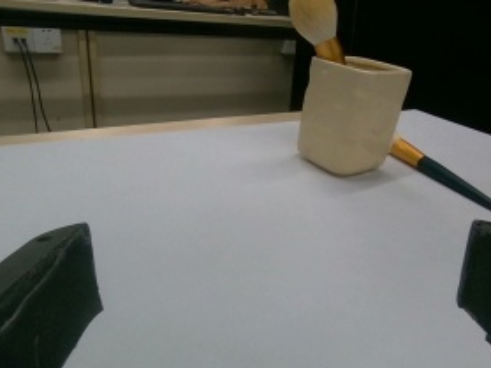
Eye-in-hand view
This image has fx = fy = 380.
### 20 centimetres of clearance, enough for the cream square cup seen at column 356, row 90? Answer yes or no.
yes

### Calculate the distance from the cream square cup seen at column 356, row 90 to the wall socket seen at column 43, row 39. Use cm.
127.1 centimetres

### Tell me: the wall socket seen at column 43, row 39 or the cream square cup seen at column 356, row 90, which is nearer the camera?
the cream square cup

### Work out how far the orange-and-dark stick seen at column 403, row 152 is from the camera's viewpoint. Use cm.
46.0 centimetres

